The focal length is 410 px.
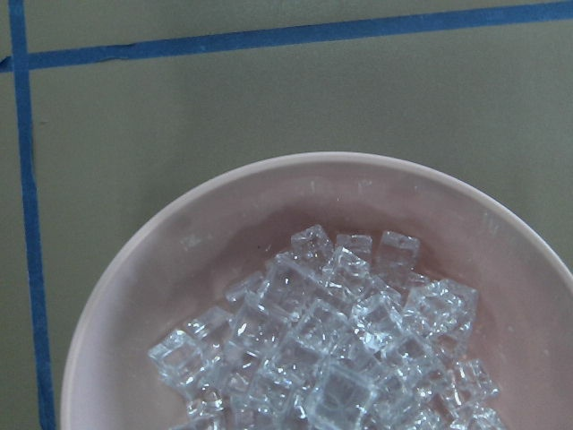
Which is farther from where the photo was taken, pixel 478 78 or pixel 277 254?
pixel 478 78

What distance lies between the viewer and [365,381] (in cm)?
19.1

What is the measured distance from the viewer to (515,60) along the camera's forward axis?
239 millimetres

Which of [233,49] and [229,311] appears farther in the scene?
[233,49]

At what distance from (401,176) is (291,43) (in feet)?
0.438

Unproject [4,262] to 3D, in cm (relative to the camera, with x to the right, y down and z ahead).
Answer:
(-17.7, 3.1, 25.9)

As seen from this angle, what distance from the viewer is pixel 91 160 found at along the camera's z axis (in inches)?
10.01

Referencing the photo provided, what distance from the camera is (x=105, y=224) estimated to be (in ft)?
0.836

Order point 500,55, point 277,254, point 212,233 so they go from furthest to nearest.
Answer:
point 500,55, point 277,254, point 212,233

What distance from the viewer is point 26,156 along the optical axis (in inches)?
10.09

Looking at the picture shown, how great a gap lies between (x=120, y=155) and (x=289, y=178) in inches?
5.51

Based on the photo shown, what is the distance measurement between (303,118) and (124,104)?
0.357 ft

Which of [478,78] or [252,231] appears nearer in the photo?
[252,231]

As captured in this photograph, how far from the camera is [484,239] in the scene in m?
0.167

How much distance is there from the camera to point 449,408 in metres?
0.204

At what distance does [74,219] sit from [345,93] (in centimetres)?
18.2

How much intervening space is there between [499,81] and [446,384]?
171mm

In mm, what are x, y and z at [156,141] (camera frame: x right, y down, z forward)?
(-80, -44, 252)

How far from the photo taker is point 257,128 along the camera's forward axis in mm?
248

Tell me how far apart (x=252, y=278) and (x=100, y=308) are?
85 millimetres

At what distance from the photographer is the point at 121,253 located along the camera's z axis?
155 mm

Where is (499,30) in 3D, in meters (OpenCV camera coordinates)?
(0.123, -0.106, 0.239)

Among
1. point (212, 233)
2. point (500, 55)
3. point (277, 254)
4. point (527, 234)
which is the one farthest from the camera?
point (500, 55)
